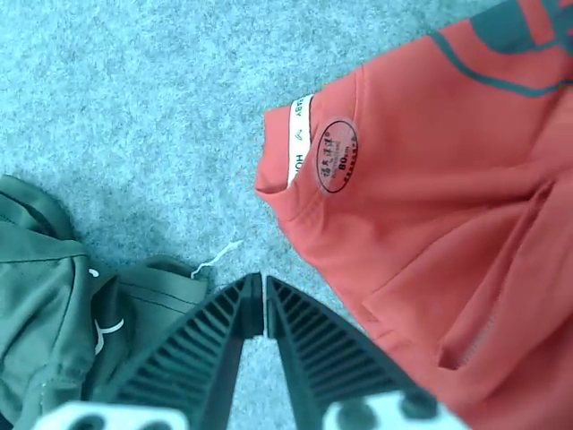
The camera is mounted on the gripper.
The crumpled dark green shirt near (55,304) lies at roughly 17.4 centimeters from the camera.
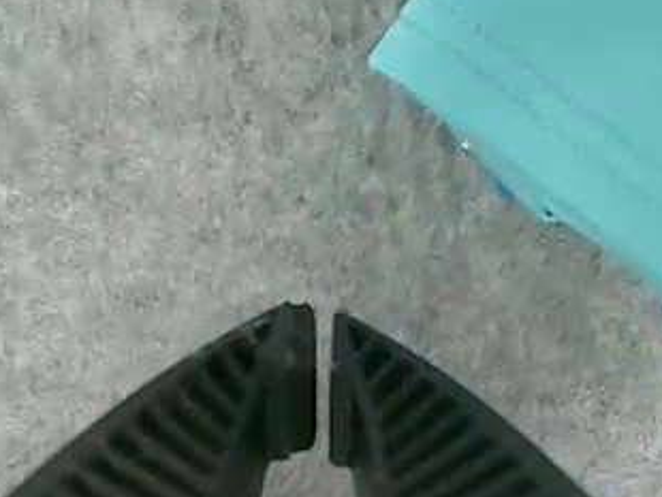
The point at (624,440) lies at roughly 26.9 centimeters from the camera.
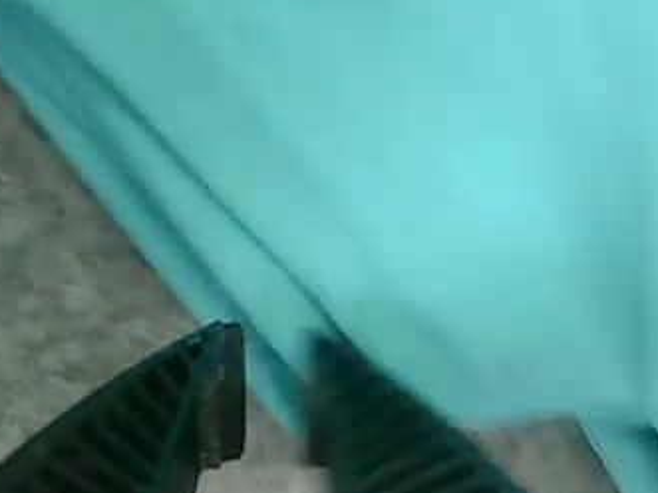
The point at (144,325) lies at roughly 15.3 centimeters from the camera.
